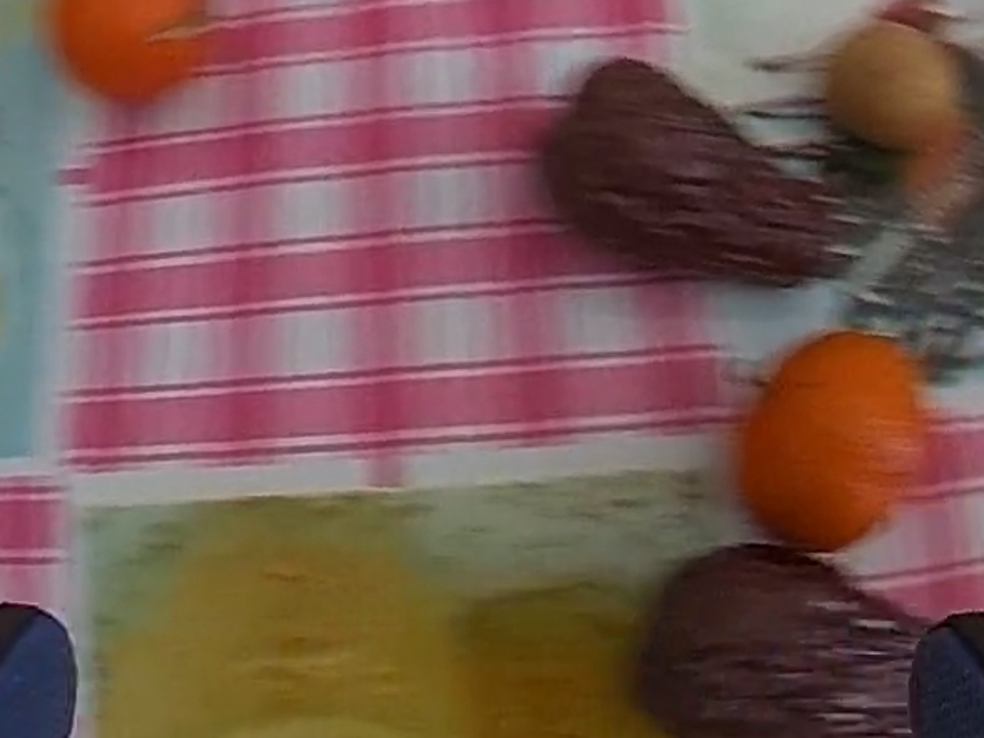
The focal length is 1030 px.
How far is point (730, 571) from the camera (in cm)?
14.1
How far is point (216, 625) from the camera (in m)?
0.168
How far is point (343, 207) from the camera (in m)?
0.191
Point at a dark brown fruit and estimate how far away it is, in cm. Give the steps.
Pixel: (647, 167)
Endpoints: (559, 110), (804, 279)
Size in pixels = sqrt((804 - 559)^2 + (279 - 110)^2) = 298 px
True size: about 5.1 cm
Distance = focal length * true size / size in pixels = 1030 * 5.1 / 298 = 17.6 cm
